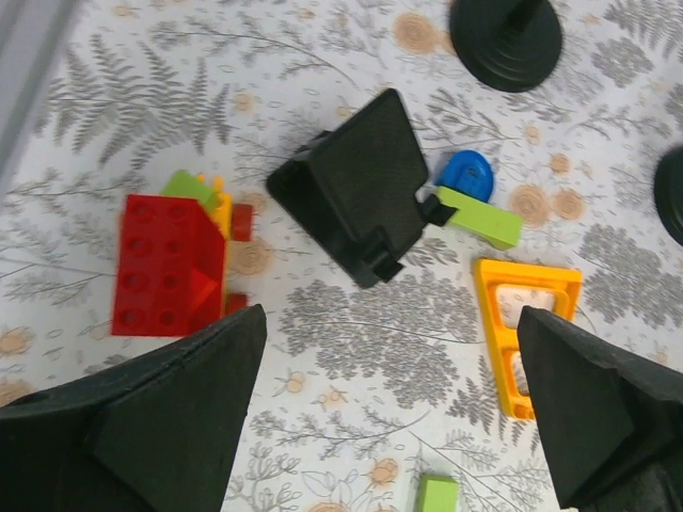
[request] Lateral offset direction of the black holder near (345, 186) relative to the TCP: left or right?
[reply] left
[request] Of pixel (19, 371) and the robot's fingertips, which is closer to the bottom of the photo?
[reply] pixel (19, 371)
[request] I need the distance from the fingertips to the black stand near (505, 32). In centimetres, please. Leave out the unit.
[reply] 35.6
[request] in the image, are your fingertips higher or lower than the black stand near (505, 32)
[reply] lower
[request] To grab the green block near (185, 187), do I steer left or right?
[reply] left
